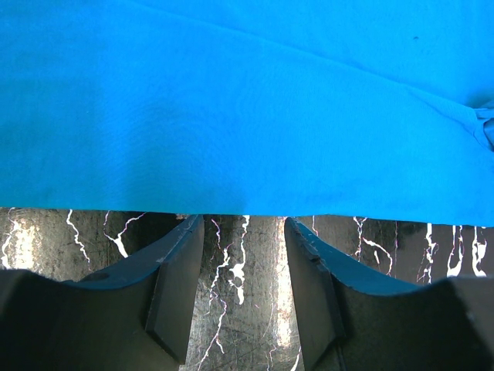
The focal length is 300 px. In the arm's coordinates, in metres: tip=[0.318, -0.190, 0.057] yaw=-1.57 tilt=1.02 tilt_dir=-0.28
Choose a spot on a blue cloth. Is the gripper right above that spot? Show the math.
Blue cloth: at (256, 107)
Where the gripper would land: (215, 224)
Error right in the image ≈ 0.025 m
Error up in the image ≈ 0.078 m
Image right, in the arm's axes = (cos(yaw), sin(yaw)) = (cos(-1.57), sin(-1.57)) = (0.001, -1.000)
Image up, in the arm's axes = (-sin(yaw), cos(yaw)) = (1.000, 0.001)
Move = error right × image right + error up × image up = 0.025 × (0.001, -1.000) + 0.078 × (1.000, 0.001) = (0.078, -0.025) m
New position = tip + move = (0.318, -0.190) + (0.078, -0.025) = (0.396, -0.215) m
Length of the move = √(0.078² + (-0.025)²) = 0.082 m
Lined up (within 0.02 m)? 0.082 ≥ 0.02, so no
